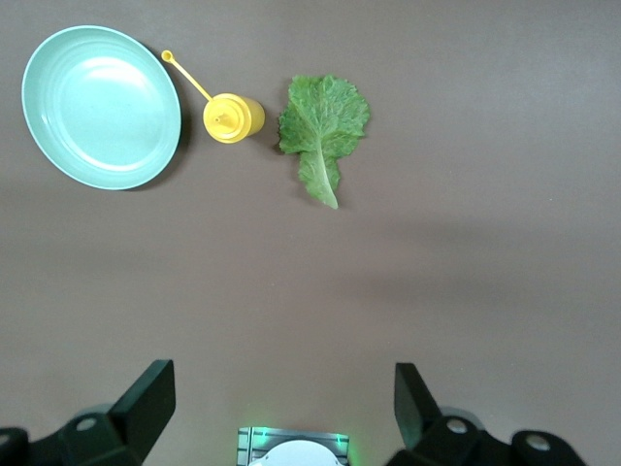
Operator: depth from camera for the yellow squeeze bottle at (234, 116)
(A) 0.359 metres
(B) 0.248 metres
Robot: A
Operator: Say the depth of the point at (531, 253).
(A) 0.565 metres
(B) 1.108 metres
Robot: A
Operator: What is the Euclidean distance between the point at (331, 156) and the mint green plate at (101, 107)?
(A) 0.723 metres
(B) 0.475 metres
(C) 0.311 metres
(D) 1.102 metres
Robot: C
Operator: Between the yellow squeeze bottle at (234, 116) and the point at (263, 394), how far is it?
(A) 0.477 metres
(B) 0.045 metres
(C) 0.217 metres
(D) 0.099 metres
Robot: A
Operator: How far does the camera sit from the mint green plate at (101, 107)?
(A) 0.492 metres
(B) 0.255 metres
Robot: A
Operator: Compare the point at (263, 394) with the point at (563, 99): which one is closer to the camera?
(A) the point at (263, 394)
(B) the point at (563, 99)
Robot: B
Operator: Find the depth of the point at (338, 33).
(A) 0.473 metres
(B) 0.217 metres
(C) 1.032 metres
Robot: A
